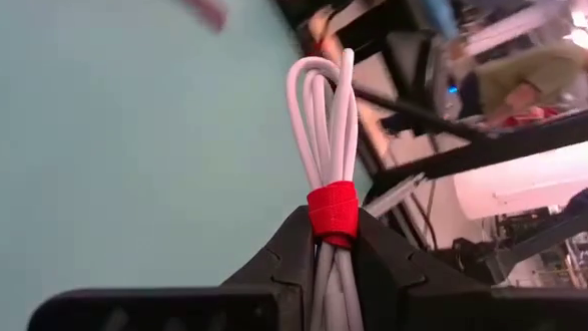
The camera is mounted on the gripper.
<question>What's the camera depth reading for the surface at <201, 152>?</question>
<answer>The camera is 39.1 centimetres from the surface at <201, 152>.</answer>
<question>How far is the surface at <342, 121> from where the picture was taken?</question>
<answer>Depth: 10.8 centimetres.</answer>
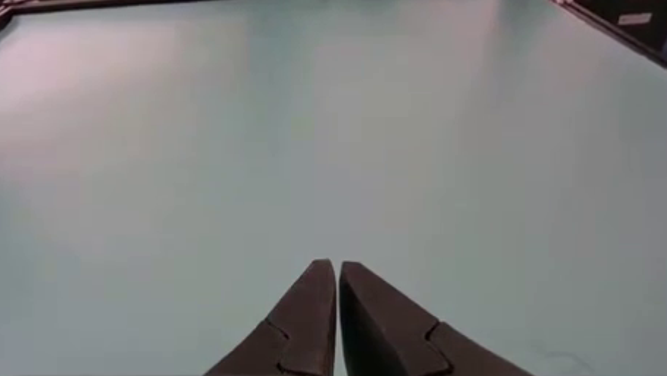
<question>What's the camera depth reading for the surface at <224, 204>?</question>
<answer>The camera is 28.0 centimetres from the surface at <224, 204>.</answer>
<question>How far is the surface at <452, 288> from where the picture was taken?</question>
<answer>Depth: 22.7 centimetres.</answer>
